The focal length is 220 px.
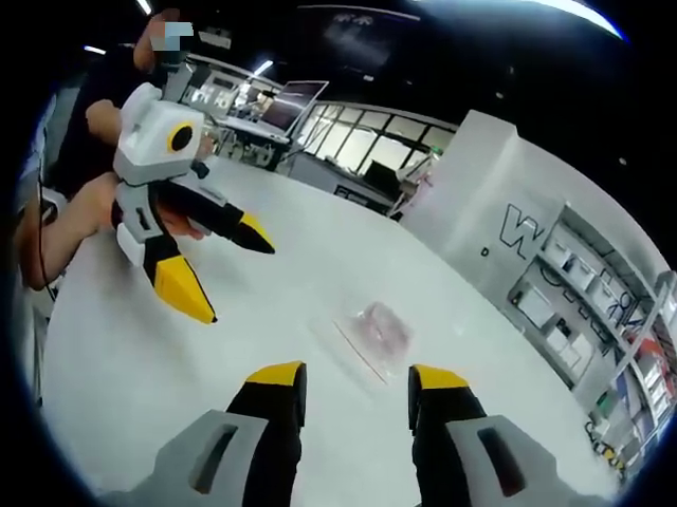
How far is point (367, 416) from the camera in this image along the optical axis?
17.1 cm

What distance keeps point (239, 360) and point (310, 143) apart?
6.219 m

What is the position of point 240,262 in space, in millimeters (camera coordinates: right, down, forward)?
(-142, -3, 262)

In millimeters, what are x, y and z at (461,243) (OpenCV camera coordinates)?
(1514, -290, 2821)

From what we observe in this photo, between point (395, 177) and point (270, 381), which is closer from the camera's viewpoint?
point (270, 381)

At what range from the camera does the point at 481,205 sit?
2583mm

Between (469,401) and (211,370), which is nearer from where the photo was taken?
(469,401)

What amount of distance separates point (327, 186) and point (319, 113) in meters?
4.381

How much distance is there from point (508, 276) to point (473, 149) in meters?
2.011

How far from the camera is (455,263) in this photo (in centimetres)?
290.9

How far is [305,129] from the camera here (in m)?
5.315

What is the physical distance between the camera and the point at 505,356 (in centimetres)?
46.4

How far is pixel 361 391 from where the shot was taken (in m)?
0.195

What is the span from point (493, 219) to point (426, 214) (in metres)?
0.970

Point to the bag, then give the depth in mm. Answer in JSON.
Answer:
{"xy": [372, 330], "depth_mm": 266}

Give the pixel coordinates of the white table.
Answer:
[159, 359]

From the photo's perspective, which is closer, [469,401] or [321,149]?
[469,401]

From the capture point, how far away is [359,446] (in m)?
0.139

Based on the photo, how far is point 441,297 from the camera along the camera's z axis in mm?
577
